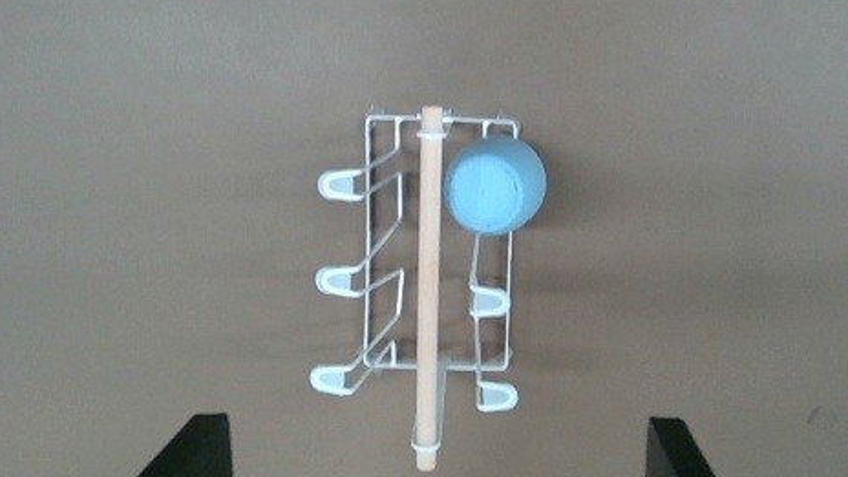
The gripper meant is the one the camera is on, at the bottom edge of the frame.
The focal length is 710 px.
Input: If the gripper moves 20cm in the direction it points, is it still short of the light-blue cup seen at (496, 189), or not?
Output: Yep.
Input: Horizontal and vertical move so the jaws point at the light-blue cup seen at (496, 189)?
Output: 1.9cm right and 3.7cm up.
